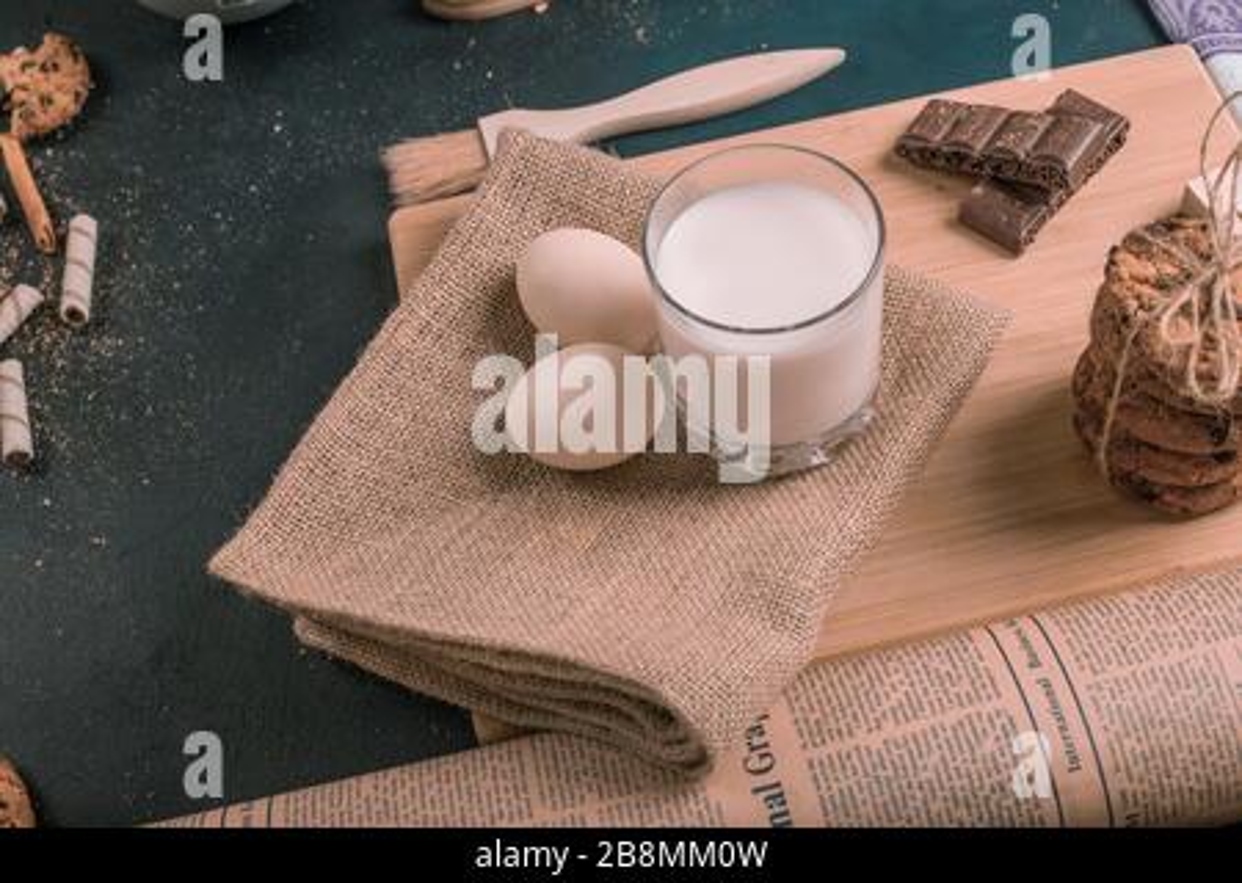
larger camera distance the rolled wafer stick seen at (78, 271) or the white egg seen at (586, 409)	the rolled wafer stick
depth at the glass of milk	83 centimetres
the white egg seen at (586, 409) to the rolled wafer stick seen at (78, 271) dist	27 centimetres
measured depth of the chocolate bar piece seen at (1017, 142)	96 centimetres
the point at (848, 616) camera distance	89 centimetres
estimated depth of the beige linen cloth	87 centimetres
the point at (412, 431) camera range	90 centimetres
